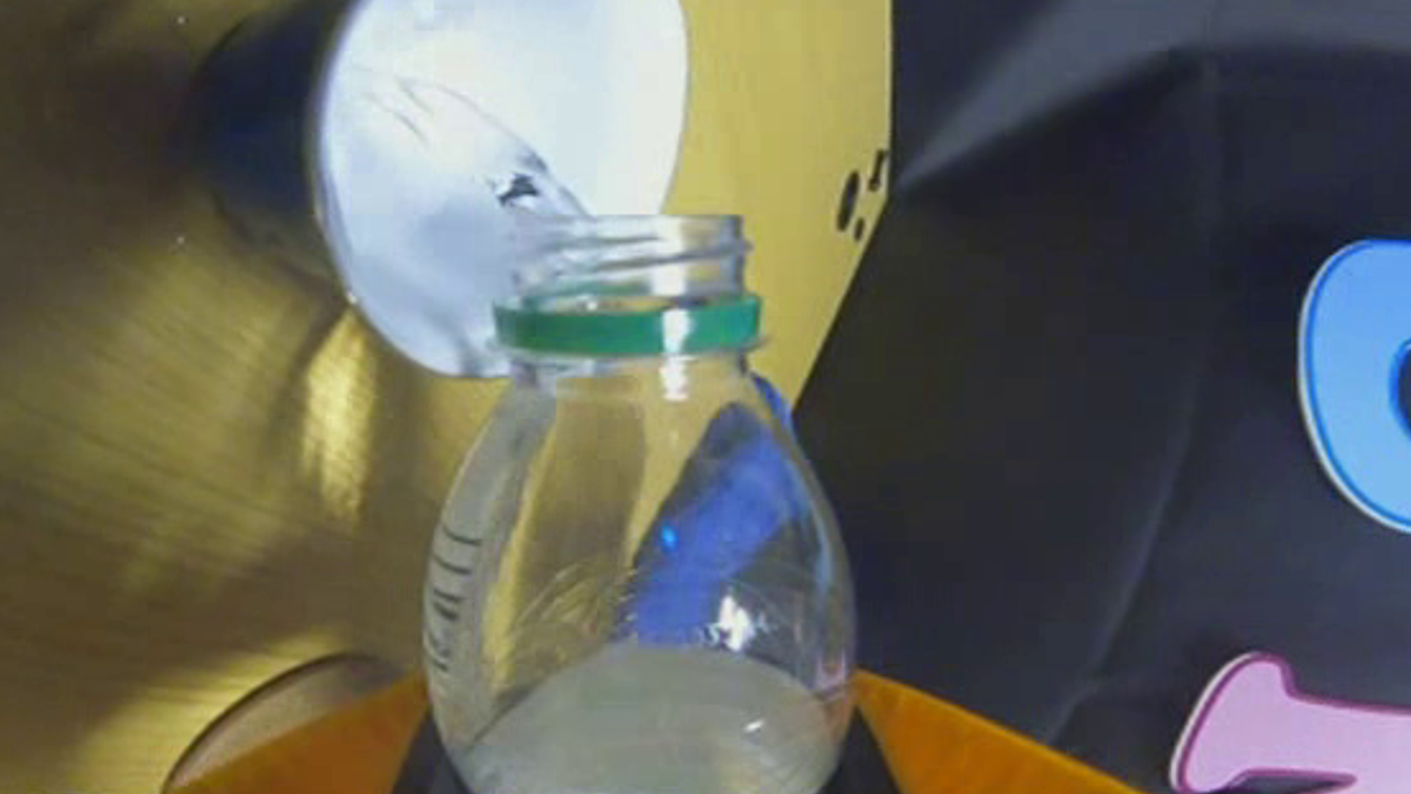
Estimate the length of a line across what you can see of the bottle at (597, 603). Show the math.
Actual size ≈ 5.7 cm
Edge pixels: (427, 603), (850, 603)
Size in pixels = 850 - 427 = 423 px
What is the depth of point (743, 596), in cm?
10.2
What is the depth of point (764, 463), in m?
0.10
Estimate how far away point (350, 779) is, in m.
0.10
